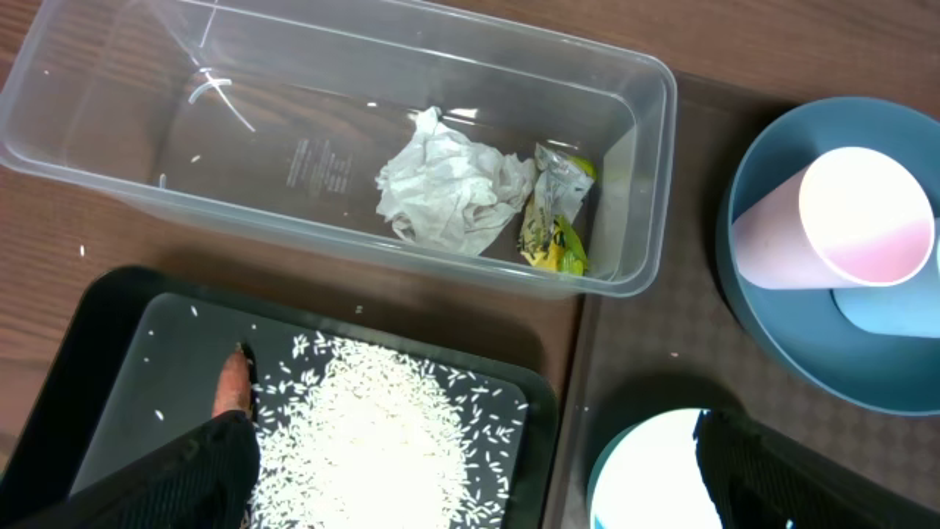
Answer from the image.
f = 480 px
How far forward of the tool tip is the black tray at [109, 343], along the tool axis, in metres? approx. 0.159 m
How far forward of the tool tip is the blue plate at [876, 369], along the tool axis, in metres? approx. 0.180 m
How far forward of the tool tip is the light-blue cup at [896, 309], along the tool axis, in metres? approx. 0.171 m
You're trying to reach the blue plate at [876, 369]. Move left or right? right
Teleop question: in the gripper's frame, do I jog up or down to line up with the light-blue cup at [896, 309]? down
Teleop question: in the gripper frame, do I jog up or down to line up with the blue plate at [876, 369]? down
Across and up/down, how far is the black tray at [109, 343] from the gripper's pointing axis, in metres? left: 0.215 m, down: 0.092 m
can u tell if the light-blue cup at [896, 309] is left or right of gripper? right
